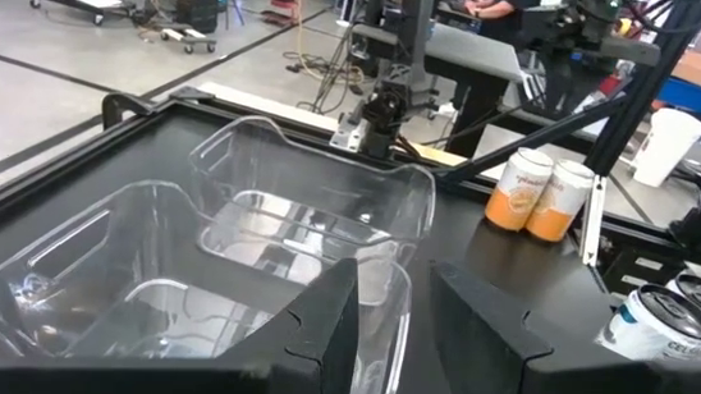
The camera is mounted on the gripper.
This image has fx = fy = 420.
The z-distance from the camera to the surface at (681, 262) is 0.756 metres.
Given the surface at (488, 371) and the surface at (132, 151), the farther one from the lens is the surface at (132, 151).
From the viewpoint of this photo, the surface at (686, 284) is 0.340 metres away.
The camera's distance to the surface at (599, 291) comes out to 0.572 metres.
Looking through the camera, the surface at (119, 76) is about 3.162 metres away.
